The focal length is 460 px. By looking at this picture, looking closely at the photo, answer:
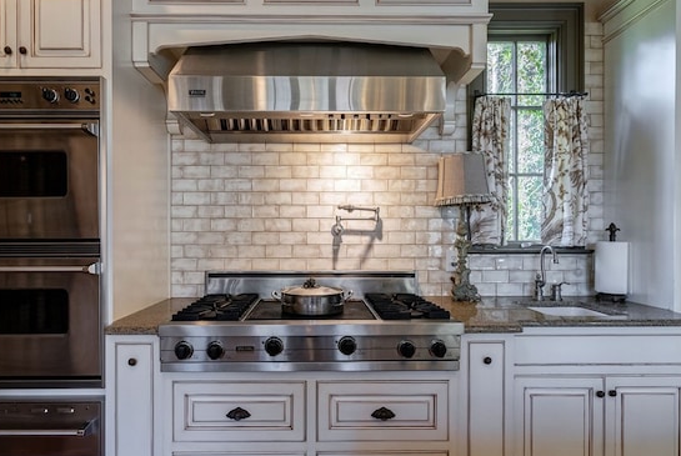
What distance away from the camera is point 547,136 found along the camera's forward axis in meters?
2.69

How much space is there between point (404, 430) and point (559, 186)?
165 centimetres

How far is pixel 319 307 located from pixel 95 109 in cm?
122

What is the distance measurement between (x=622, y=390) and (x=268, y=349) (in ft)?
4.93

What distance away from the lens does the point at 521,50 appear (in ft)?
9.23

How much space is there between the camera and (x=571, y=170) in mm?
2660

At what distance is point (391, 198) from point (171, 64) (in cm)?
134

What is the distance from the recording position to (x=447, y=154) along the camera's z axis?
2628 mm

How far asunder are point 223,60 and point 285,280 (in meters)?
1.17

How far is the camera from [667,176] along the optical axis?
2280 millimetres

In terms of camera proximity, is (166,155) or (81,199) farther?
(166,155)

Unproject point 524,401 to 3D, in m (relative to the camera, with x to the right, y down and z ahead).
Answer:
(0.77, 0.73, 1.95)

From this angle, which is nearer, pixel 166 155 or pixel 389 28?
pixel 389 28

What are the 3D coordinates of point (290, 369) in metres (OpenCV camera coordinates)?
(-0.20, 0.56, 1.80)

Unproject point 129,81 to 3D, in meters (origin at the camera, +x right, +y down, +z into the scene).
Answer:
(-0.94, -0.65, 2.00)

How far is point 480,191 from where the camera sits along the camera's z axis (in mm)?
2345

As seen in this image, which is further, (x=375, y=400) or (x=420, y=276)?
(x=420, y=276)

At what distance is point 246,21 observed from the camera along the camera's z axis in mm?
2070

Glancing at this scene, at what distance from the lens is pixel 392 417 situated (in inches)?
72.5

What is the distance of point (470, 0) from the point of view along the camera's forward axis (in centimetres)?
210

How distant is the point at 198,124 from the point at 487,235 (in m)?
1.69
